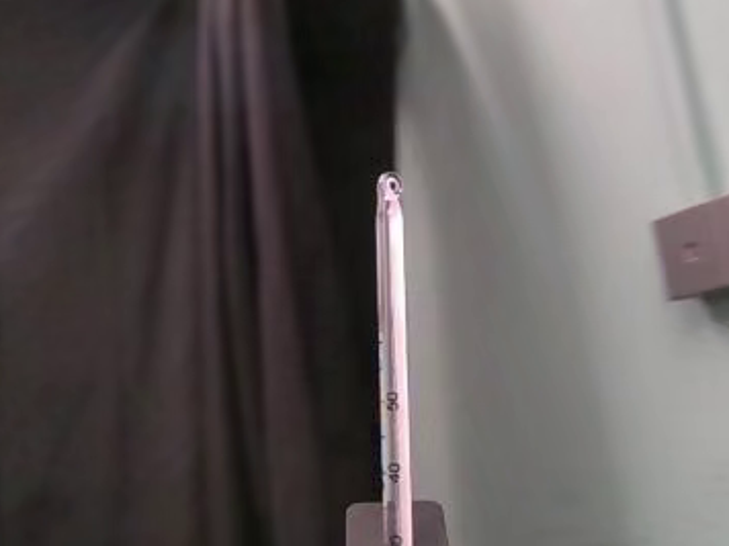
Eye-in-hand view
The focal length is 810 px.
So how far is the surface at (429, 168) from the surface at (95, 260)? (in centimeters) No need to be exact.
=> I get 55 cm.
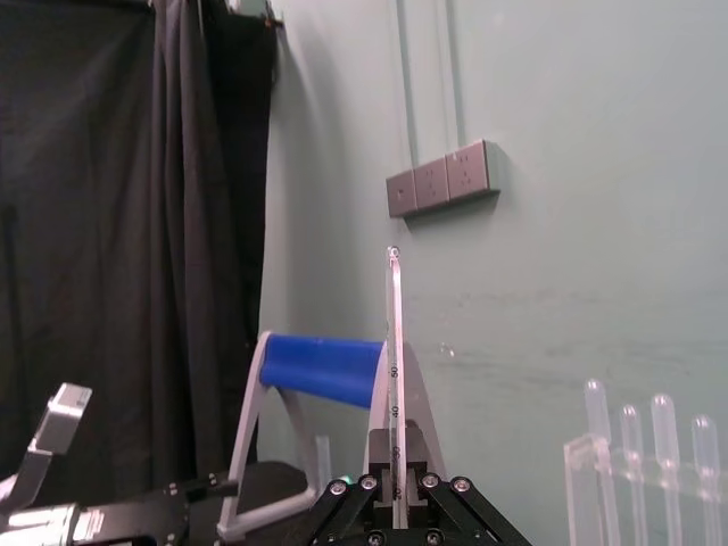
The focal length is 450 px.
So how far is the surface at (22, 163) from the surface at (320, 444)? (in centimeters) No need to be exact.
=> I get 105 cm.
